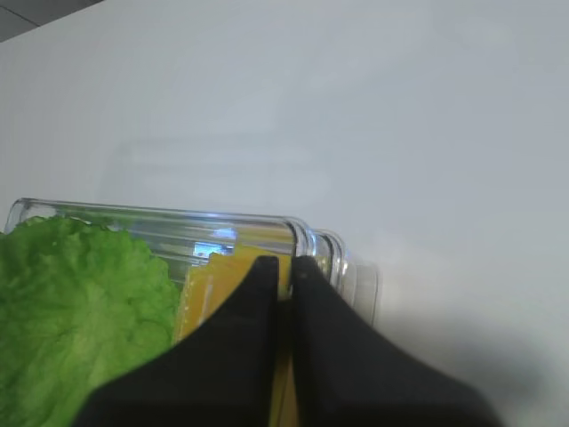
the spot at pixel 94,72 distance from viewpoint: 14.9 inches.
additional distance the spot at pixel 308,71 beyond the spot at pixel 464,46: 1.9 inches.
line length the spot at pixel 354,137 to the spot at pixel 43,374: 8.1 inches.
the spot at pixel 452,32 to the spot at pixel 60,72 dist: 14.4 inches.
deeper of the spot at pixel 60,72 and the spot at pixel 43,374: The spot at pixel 60,72.
